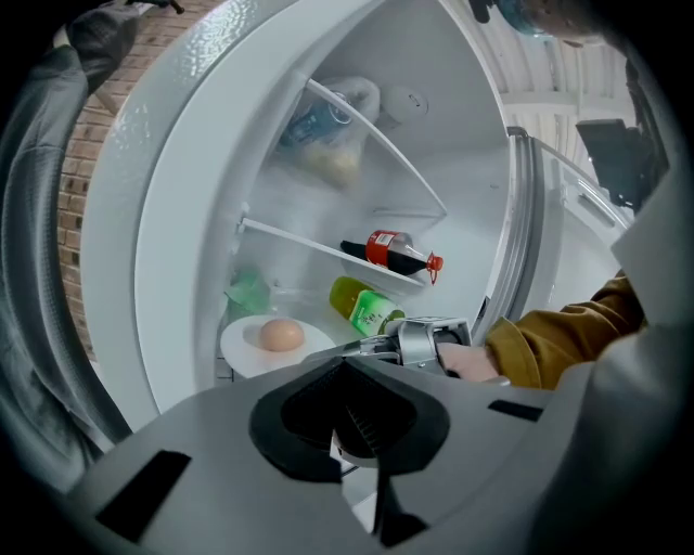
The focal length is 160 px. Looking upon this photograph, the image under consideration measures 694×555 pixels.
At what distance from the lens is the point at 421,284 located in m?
0.373

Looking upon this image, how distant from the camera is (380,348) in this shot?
0.491ft

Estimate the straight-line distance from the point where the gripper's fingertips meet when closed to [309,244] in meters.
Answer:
0.134

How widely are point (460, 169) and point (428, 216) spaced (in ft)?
0.520

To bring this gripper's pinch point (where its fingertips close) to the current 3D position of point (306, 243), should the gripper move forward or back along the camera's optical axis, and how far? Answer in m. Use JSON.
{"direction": "forward", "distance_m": 0.080}

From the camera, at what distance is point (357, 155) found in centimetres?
35.0

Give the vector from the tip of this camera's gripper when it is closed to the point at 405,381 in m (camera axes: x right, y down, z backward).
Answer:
(0.022, -0.001, 0.039)

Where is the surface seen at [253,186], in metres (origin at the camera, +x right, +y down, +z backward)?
(-0.232, -0.229, -0.353)

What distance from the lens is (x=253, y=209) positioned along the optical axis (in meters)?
0.371

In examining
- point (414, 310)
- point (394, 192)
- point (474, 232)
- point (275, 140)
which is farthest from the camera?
point (394, 192)

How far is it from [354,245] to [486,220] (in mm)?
339

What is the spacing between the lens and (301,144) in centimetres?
29.4

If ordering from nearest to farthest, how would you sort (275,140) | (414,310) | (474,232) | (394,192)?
(275,140) → (474,232) → (414,310) → (394,192)

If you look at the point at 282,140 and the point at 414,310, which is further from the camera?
the point at 414,310

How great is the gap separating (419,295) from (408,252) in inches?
4.79

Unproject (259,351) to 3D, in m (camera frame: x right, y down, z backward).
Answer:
(-0.096, 0.084, -0.163)

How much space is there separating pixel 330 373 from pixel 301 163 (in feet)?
1.520

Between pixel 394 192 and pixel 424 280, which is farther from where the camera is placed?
pixel 394 192

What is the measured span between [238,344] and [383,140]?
33.7 centimetres

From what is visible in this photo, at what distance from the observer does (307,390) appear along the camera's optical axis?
0.069 meters

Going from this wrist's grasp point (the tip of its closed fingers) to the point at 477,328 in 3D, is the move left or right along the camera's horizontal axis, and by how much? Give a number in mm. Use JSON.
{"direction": "right", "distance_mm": 265}

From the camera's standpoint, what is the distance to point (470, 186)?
316 millimetres

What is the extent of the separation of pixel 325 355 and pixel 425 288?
315 mm

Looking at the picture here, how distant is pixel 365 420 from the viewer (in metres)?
0.079

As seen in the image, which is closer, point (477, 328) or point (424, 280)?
point (477, 328)

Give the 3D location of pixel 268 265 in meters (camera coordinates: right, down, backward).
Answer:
(-0.213, -0.033, -0.430)

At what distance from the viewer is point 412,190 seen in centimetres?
44.7
